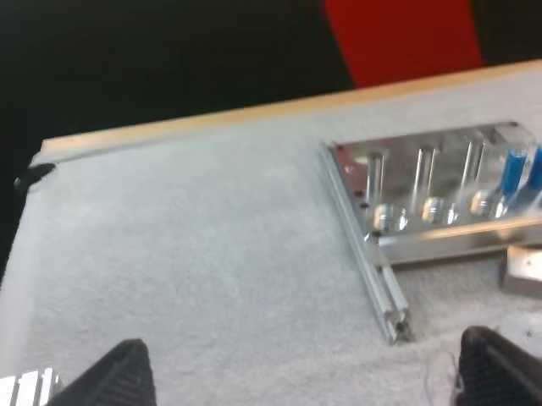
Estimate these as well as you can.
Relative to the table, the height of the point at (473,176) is 5.8 centimetres.
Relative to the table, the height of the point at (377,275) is 1.7 centimetres.
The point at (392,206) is 5.5 centimetres above the table.
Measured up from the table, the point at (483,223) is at 5.3 centimetres.
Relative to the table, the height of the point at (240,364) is 0.0 centimetres.
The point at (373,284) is 2.1 centimetres above the table.
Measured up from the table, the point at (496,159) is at 5.7 centimetres.
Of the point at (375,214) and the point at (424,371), the point at (424,371) is lower.
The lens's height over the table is 39.9 centimetres.
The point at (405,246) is 4.3 centimetres above the table.
